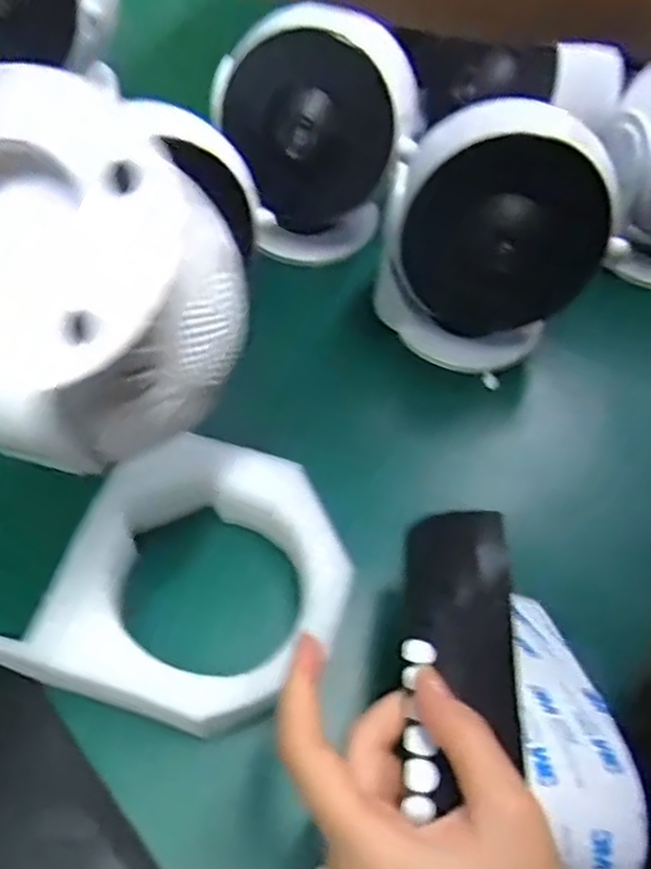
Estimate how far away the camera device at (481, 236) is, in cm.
38.4
